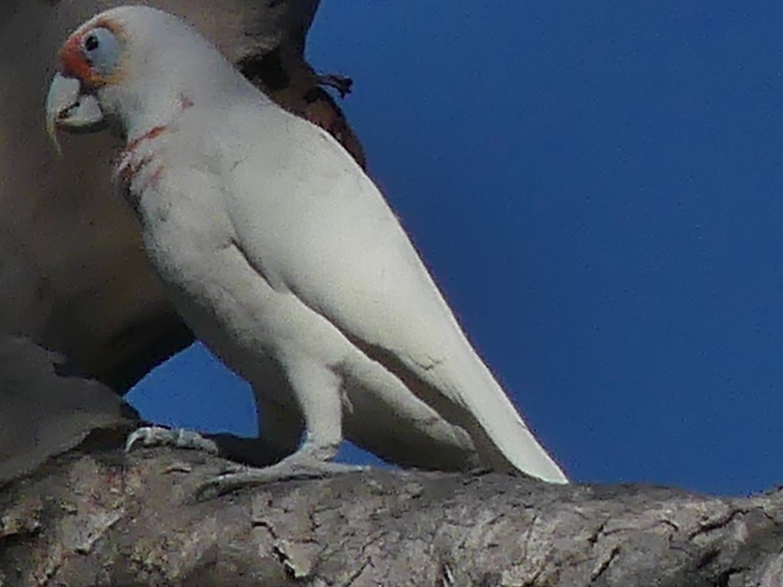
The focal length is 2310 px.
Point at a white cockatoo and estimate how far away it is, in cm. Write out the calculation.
Pixel: (286, 260)
Opposite edges: (84, 24), (546, 480)
Apparent size = √((546 − 84)² + (480 − 24)²) = 649 px
True size ≈ 35.5 cm
Depth = focal length × true size / apparent size = 2310 × 35.5 / 649 = 126.4 cm
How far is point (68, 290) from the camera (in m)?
1.488
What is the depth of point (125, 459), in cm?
121.1
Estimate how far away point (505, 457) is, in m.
1.227
